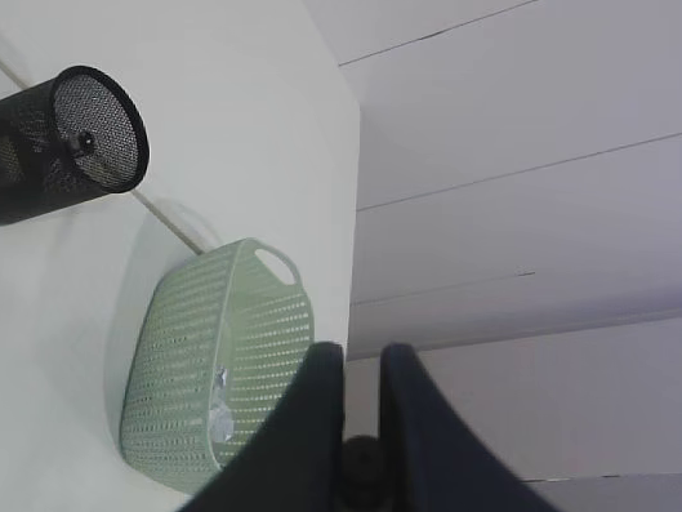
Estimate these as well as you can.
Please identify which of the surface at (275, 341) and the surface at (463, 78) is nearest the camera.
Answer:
the surface at (275, 341)
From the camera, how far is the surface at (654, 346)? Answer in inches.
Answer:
69.6 inches
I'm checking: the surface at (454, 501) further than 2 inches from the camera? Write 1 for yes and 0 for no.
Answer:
1
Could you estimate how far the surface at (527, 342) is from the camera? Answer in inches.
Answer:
75.1 inches
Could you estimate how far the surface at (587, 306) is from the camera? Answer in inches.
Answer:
70.7 inches
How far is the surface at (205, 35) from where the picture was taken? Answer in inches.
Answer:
29.4 inches
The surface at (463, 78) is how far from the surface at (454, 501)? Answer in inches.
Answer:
46.7 inches
